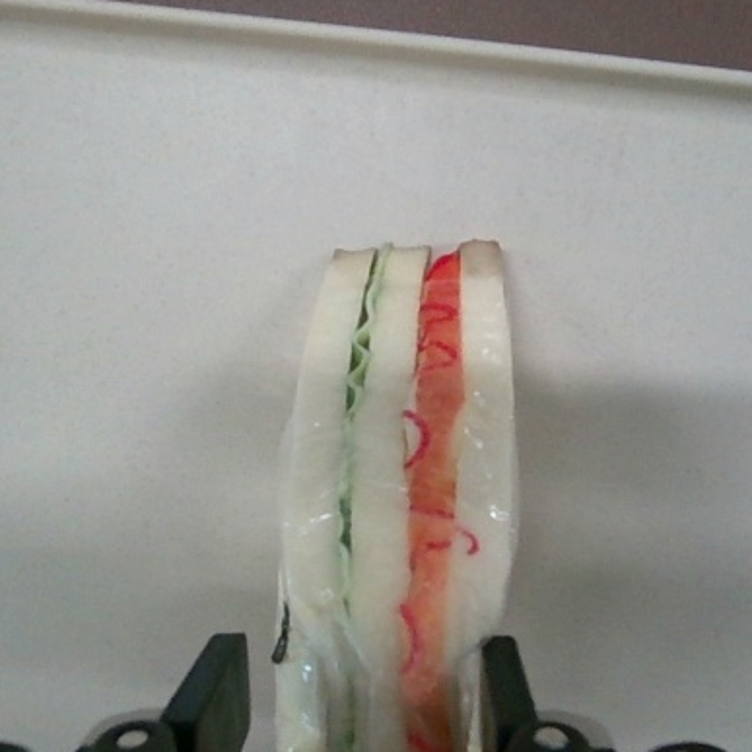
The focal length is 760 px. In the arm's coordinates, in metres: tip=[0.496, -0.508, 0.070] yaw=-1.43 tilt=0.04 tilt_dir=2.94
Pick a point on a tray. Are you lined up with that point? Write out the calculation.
Tray: pixel (30, 341)
Where the gripper would land: (367, 669)
Offset right in the picture ≈ -0.100 m
Offset up in the picture ≈ 0.067 m
Picture right, in the arm's axes = (cos(yaw), sin(yaw)) = (cos(-1.43), sin(-1.43)) = (0.140, -0.990)
Picture up, in the arm's axes = (-sin(yaw), cos(yaw)) = (0.990, 0.140)
Move = offset right * picture right + offset up * picture up = -0.100 * (0.140, -0.990) + 0.067 * (0.990, 0.140) = (0.052, 0.108) m
Target = tip + move = (0.496, -0.508) + (0.052, 0.108) = (0.548, -0.400) m
Length of the move = sqrt(0.052^2 + 0.108^2) = 0.120 m
Lined up (within 0.02 m)? 0.120 >= 0.02, so no
